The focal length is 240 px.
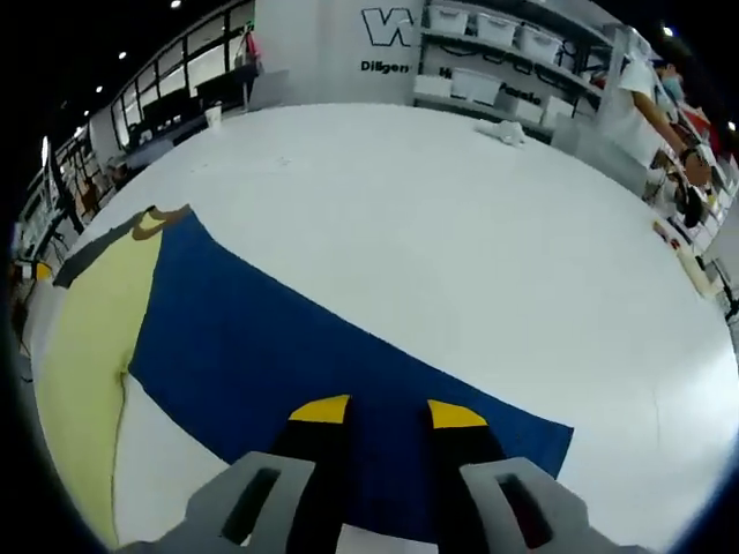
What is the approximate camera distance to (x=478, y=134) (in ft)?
1.578

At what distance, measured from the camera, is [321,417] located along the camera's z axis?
8.7 cm

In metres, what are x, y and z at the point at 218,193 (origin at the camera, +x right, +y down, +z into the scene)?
(-0.221, -0.129, 0.255)

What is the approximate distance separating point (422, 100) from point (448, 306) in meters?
2.257

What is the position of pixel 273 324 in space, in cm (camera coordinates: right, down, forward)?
(-7.1, 2.3, 14.4)

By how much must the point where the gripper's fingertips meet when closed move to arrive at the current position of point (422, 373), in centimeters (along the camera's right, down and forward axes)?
(1.0, -0.9, 0.1)

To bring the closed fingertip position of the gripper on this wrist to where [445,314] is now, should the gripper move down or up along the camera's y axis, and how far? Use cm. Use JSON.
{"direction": "up", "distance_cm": 3.9}

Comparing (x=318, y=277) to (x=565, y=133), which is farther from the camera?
(x=565, y=133)

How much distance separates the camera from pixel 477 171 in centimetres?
31.2

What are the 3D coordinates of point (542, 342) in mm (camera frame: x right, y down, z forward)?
(113, 38, 146)

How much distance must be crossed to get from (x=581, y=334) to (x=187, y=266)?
34.6 centimetres

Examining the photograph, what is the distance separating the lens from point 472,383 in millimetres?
129

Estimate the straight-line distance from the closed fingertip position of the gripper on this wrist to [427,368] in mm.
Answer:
18

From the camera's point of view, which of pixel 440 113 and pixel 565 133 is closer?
pixel 440 113

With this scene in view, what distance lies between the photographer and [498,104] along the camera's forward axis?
4.807 feet

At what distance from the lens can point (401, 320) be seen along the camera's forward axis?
0.505 feet

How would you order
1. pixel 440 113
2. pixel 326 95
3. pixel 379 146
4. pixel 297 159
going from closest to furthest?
pixel 297 159 < pixel 379 146 < pixel 440 113 < pixel 326 95

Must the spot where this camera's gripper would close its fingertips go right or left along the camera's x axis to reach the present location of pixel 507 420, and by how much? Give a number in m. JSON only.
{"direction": "right", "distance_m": 0.059}

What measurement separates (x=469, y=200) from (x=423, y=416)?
232 millimetres

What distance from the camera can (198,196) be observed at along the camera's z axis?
0.255 m

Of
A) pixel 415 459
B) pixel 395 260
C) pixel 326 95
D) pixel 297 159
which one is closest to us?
pixel 415 459

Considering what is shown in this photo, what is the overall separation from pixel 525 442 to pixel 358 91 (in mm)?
2698

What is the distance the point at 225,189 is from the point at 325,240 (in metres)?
0.199

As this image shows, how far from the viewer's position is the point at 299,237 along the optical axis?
19.9 cm

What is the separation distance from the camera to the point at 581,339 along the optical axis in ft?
0.479

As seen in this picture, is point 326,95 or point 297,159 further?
point 326,95

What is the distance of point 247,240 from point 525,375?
9.70 inches
